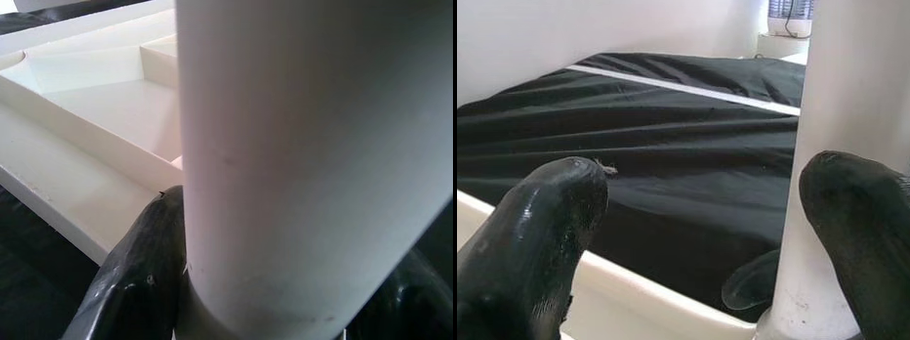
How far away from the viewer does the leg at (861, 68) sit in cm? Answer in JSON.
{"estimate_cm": 9.6}

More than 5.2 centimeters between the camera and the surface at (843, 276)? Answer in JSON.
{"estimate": true}

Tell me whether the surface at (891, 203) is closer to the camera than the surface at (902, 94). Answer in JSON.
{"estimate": true}

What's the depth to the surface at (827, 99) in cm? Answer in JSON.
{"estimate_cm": 10.4}

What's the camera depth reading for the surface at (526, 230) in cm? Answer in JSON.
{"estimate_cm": 6.4}

